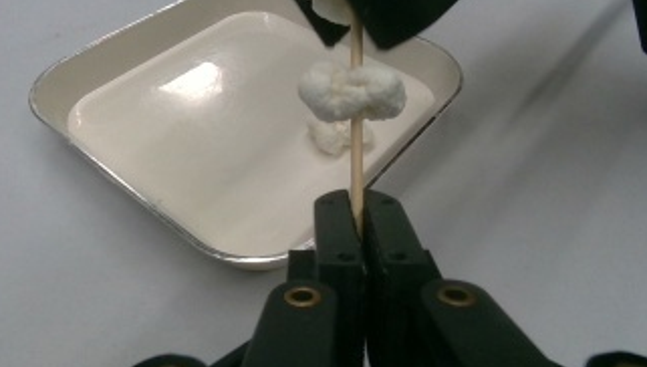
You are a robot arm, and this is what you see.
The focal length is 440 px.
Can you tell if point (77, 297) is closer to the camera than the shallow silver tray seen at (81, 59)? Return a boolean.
True
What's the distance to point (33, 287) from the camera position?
0.144 metres.
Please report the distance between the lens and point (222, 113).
0.203 metres.
